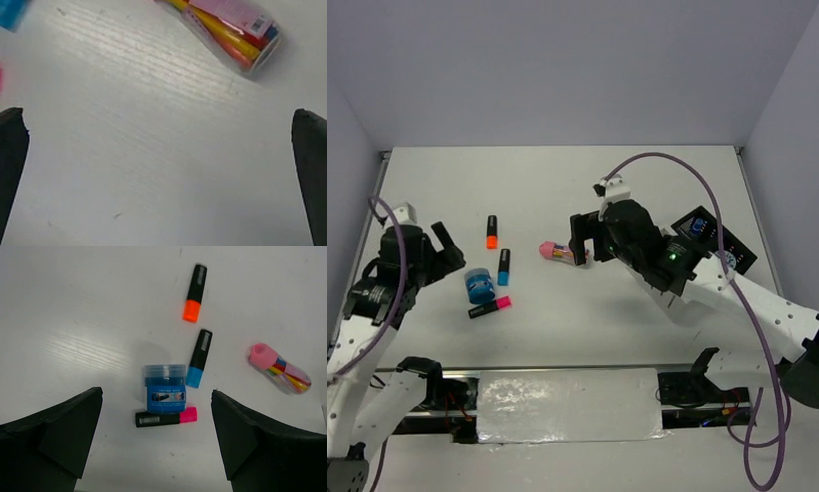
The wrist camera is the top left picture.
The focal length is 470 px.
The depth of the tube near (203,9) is 32.6 cm.
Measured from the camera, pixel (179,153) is 37.1 cm away.
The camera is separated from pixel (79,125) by 38.8 cm.
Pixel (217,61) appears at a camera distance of 36.5 cm.
